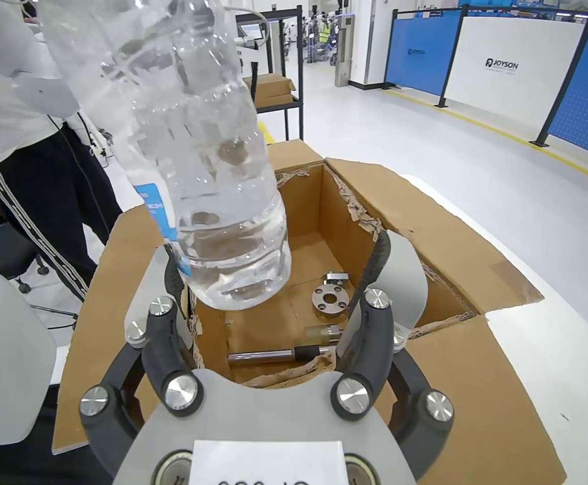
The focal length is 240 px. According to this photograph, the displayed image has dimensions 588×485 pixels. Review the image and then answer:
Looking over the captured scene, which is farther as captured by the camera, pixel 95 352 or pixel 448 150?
pixel 448 150

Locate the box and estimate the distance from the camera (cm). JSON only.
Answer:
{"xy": [446, 257], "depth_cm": 24.4}

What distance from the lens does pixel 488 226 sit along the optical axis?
4.687ft

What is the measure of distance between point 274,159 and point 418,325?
12.77 inches

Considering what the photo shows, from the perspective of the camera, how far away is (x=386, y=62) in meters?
3.545

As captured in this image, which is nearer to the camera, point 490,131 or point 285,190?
point 285,190

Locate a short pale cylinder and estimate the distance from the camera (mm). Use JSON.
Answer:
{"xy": [323, 333], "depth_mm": 329}

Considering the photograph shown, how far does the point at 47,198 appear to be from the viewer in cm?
59.3

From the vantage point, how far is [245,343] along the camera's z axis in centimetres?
34.0

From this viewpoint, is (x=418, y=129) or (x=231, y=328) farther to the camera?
(x=418, y=129)

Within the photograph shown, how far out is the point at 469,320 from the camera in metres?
0.192

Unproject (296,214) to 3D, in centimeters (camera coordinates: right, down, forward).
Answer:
(-0.4, -5.0, 44.9)

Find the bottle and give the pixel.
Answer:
(196,154)

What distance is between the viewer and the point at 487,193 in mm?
1660

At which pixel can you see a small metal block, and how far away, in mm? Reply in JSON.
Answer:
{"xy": [337, 277], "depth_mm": 391}

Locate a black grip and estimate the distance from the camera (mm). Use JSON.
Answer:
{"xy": [307, 353], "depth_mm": 311}

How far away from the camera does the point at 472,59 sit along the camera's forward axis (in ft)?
8.152

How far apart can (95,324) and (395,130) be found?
9.580 feet

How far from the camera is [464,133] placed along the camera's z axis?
7.879 ft

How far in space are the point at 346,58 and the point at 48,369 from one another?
4.745 m

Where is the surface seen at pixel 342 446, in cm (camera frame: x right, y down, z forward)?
(1.1, 4.8, 5.5)

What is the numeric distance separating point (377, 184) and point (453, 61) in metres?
3.557
